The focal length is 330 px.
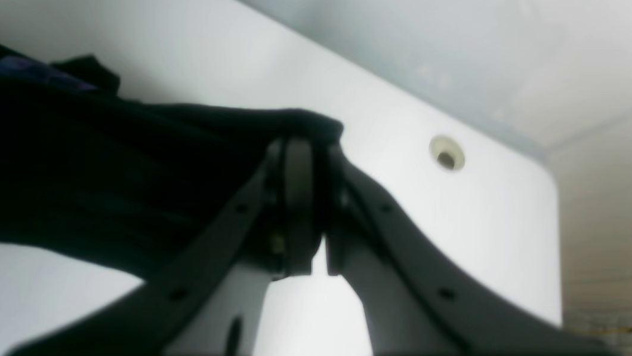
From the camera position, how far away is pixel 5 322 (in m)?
0.275

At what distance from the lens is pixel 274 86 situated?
430 mm

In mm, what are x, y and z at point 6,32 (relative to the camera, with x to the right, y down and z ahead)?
(-331, -156, 343)

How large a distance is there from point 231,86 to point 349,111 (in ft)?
0.527

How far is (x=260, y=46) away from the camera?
17.51 inches

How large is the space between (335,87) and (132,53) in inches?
10.14

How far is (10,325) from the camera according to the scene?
0.905ft

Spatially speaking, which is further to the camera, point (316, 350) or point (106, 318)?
point (316, 350)

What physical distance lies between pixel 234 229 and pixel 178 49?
0.399 m

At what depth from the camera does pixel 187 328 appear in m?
0.050

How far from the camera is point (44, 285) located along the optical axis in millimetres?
293

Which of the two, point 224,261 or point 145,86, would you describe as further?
point 145,86

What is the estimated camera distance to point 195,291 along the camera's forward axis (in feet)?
0.189

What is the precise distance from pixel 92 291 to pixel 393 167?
1.205 ft

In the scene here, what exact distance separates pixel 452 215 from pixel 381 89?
211mm

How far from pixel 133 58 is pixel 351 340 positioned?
0.409 m

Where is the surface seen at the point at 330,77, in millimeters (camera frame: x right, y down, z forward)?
(20, -142, 465)

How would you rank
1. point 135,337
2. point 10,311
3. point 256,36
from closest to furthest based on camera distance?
1. point 135,337
2. point 10,311
3. point 256,36

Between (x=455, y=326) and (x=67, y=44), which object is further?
(x=67, y=44)

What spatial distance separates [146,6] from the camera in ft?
1.336

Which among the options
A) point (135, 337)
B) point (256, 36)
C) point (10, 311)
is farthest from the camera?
point (256, 36)

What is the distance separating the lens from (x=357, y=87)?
0.475 m

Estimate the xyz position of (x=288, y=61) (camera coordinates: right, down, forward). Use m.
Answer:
(-0.038, -0.161, 0.451)
